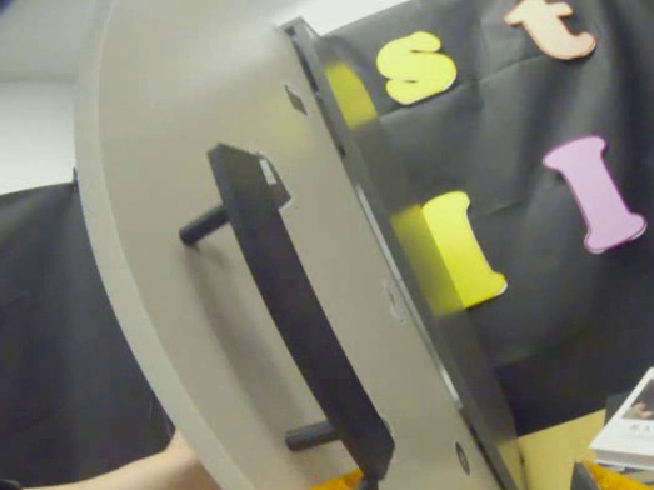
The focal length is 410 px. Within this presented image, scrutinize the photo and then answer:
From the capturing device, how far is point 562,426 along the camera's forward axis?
2.210ft

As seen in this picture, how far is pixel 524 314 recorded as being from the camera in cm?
83.8

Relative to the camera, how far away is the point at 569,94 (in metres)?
0.818

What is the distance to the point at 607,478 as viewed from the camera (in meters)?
0.089

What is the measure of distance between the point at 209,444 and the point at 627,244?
0.928 meters

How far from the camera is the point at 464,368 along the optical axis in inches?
18.33

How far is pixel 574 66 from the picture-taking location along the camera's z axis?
0.812 m

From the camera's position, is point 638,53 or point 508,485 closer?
point 508,485

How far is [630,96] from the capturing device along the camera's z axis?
2.363 feet

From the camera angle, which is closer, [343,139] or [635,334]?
[343,139]

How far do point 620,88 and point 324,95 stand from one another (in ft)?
2.493

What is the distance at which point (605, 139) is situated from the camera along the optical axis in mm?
754

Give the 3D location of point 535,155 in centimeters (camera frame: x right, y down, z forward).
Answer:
(47.8, -26.6, 85.8)

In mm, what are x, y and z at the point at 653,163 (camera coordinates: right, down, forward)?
(716, -264, 693)

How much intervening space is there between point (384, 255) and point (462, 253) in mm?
529

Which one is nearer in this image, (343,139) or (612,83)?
(343,139)

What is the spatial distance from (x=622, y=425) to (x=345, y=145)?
0.609 metres

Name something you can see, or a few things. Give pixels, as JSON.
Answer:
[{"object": "open cabinet door", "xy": [196, 270]}]
